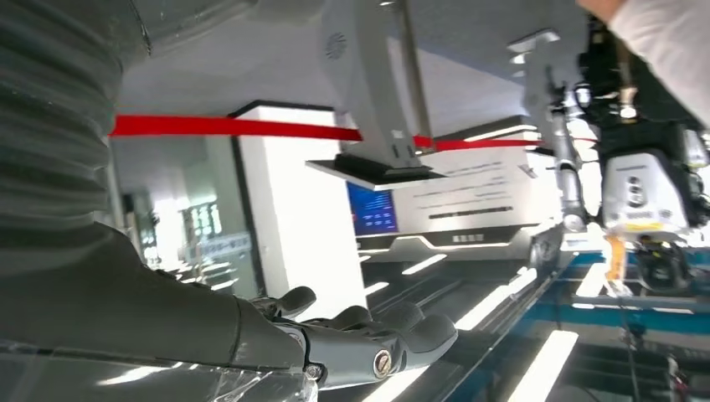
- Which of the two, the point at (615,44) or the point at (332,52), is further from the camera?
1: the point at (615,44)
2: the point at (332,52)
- 1
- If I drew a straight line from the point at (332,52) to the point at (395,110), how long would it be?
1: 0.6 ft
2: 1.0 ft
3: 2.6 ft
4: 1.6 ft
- 2
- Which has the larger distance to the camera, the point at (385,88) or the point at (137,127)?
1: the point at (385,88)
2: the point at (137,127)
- 1
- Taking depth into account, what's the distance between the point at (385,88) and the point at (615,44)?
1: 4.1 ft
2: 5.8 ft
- 1
